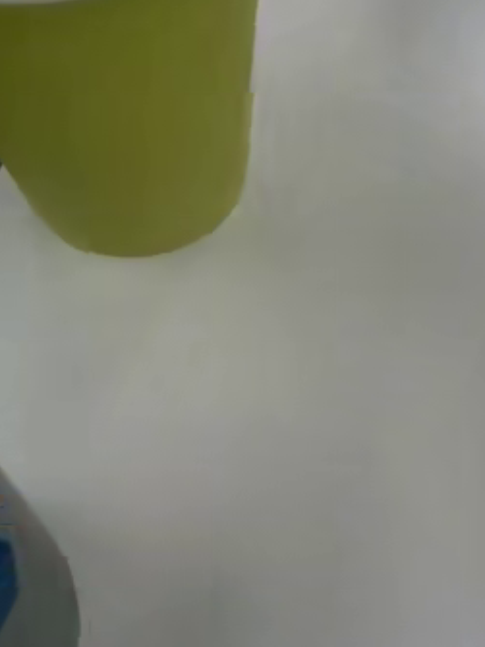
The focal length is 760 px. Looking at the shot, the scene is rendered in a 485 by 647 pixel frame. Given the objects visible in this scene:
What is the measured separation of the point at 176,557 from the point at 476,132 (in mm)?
378

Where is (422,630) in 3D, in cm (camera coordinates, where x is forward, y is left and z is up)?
(40.4, -9.8, -16.8)

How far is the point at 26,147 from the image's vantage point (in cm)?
42.7

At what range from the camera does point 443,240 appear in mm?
525

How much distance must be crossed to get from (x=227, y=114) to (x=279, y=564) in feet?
0.85

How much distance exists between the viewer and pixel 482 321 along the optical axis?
0.49m

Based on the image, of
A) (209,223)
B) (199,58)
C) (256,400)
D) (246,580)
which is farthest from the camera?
(209,223)

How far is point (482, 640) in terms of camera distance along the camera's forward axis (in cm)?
40.0

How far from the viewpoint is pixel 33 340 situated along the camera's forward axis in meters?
0.51

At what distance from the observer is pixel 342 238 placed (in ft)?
1.74

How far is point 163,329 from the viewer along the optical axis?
505 millimetres

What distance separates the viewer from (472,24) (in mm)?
626

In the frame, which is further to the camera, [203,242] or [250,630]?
[203,242]

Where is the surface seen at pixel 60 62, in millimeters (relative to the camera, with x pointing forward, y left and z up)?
(354, 82, 118)

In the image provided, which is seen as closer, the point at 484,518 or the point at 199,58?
the point at 199,58

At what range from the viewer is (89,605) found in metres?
0.42

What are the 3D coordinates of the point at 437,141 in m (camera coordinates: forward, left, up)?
(0.567, -0.148, 0.137)

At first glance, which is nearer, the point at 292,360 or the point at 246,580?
the point at 246,580

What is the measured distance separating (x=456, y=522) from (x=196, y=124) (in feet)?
0.89

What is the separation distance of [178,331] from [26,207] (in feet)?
0.50

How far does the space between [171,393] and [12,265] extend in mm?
150

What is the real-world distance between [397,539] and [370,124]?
315 millimetres

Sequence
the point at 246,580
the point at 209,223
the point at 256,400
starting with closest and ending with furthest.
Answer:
the point at 246,580 → the point at 256,400 → the point at 209,223
